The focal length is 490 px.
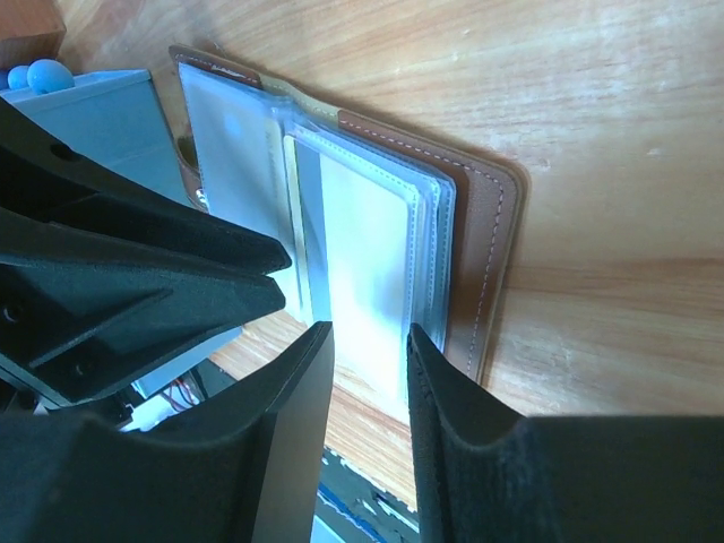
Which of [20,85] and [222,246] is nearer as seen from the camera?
[222,246]

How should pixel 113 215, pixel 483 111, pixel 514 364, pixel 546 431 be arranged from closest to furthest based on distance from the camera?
pixel 546 431
pixel 483 111
pixel 514 364
pixel 113 215

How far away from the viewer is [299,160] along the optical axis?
152mm

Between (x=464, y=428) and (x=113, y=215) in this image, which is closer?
(x=464, y=428)

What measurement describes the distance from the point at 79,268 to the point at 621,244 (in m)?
0.142

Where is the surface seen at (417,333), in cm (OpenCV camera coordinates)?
(1.5, 1.7, 13.0)

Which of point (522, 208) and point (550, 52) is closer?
point (550, 52)

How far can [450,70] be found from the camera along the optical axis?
108 millimetres

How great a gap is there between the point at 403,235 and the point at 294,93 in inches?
2.43

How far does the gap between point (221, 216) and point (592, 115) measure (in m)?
0.169

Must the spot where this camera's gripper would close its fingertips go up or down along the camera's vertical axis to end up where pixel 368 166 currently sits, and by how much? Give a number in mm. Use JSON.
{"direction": "up", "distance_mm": 47}

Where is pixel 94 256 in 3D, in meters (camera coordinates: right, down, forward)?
(-0.078, -0.004, 0.145)

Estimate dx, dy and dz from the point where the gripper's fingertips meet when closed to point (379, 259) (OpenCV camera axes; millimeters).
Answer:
(4, -22, -5)

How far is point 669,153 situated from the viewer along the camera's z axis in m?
0.082

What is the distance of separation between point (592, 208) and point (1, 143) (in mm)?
167

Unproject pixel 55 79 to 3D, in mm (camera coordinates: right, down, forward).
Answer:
(-148, -93, 240)

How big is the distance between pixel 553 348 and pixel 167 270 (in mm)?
114

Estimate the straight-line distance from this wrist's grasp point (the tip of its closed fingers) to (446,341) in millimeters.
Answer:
25

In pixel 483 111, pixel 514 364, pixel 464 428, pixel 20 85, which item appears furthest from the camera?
pixel 20 85

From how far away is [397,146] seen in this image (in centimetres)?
13.0

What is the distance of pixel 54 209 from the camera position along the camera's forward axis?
16.2 centimetres

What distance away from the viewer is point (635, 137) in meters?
0.084

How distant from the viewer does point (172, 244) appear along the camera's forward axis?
0.174m

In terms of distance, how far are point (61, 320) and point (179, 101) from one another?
0.401 feet

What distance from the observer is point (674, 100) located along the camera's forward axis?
7.7 cm

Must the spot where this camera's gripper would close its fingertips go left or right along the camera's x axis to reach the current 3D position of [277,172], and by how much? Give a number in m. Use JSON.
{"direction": "left", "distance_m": 0.030}

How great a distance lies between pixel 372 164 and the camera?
127mm
